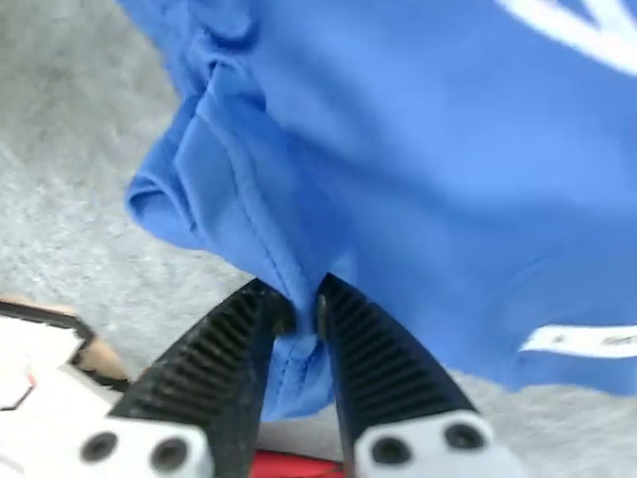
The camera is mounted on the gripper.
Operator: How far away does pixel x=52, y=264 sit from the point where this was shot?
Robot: 22.2 centimetres
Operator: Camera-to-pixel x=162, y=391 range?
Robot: 8.8 centimetres
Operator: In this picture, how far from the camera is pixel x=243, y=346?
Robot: 10.2 centimetres
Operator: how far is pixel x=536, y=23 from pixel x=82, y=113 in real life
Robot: 15.6 centimetres
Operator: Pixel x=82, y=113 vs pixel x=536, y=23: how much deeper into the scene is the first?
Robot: 4.8 centimetres
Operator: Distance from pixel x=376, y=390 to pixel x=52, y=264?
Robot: 19.4 centimetres
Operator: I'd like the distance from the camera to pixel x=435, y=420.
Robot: 7.8 centimetres
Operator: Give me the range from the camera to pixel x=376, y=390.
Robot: 8.9 centimetres
